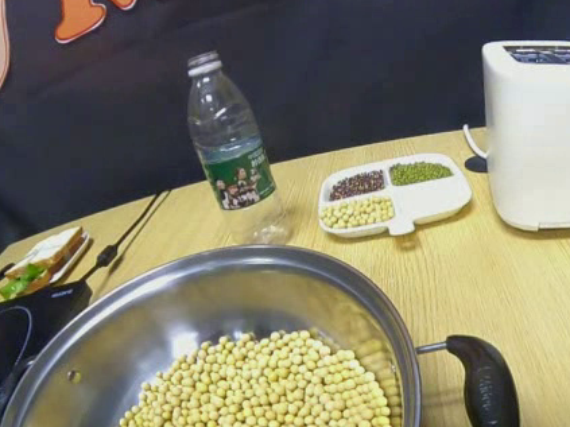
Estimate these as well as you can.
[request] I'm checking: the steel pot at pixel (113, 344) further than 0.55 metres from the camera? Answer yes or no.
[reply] No
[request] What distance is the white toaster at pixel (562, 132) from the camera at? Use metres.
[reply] Measured from the camera, the white toaster at pixel (562, 132) is 0.262 metres away.
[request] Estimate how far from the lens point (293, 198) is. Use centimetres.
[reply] Relative to the camera, point (293, 198) sits at a depth of 54.1 centimetres.
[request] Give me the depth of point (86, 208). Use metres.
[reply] In this image, the depth of point (86, 208) is roughly 0.840 metres.
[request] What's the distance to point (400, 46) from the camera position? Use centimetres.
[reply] Measured from the camera, point (400, 46) is 62.0 centimetres away.
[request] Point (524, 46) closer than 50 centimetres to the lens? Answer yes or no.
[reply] Yes
